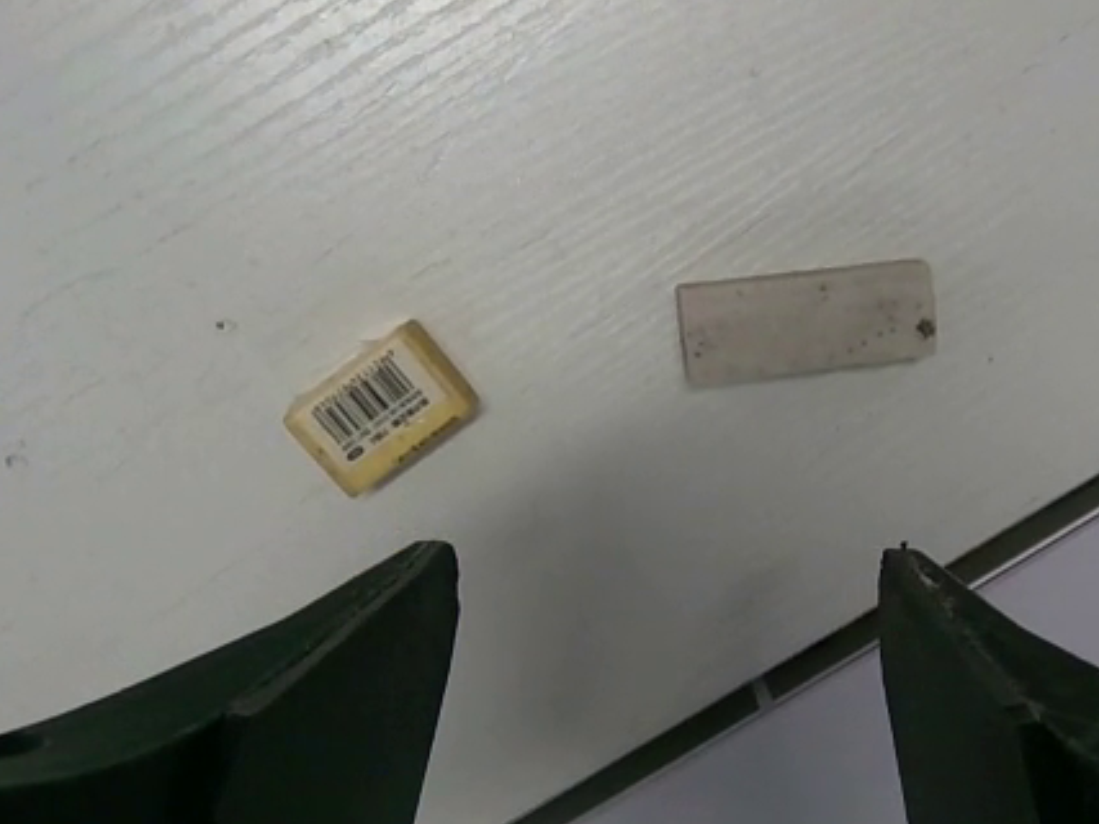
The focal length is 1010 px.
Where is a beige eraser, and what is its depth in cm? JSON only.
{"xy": [395, 400], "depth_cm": 20.4}
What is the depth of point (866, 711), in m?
0.248
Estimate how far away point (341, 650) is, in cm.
10.5
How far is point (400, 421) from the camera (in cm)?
20.5
